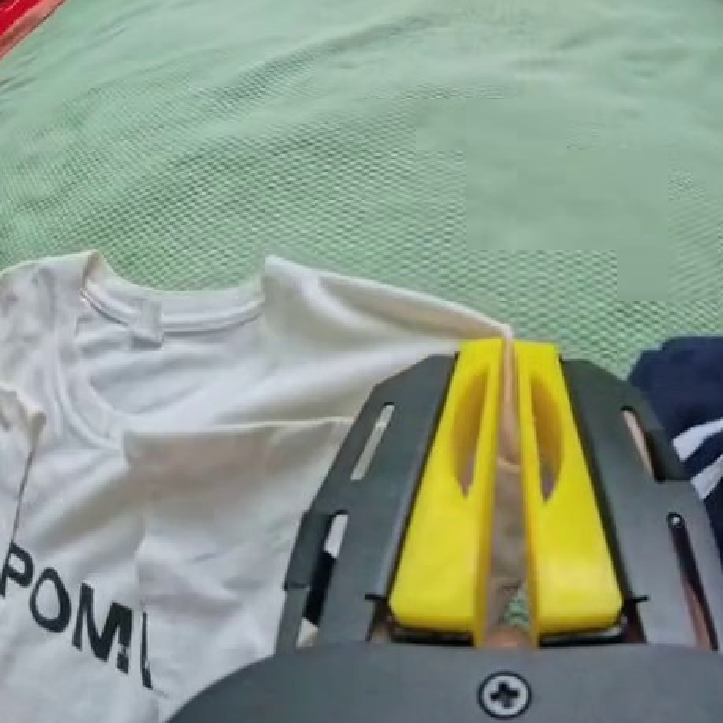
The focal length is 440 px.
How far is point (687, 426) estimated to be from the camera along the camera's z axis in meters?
0.178

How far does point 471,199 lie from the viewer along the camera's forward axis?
0.312m

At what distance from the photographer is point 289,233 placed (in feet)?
1.051

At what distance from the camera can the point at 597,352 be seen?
0.245 metres

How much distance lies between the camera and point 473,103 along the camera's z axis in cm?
36.4

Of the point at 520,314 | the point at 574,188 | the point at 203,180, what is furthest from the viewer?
the point at 203,180

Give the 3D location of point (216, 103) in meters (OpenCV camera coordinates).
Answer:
(-0.162, -0.248, 0.404)

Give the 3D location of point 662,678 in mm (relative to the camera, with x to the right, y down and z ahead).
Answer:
(33, 40, 37)

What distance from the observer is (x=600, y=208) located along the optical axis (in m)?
0.295

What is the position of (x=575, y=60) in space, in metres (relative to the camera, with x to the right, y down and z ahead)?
(0.220, -0.357, 0.401)

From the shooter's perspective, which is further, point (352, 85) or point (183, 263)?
point (352, 85)

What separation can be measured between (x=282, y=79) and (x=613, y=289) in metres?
0.381

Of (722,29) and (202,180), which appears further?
(722,29)

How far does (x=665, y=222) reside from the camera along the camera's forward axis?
0.284 metres

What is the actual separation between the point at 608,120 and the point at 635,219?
14.0 cm

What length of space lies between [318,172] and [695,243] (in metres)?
0.312

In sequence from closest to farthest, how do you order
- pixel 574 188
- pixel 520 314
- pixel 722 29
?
1. pixel 520 314
2. pixel 574 188
3. pixel 722 29

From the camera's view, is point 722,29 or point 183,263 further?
point 722,29

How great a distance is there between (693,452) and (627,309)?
0.395 feet

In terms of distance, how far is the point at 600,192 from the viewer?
0.994 feet

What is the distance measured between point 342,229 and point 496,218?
4.41 inches

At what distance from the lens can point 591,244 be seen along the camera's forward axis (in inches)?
11.05

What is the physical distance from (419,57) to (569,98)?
166 millimetres
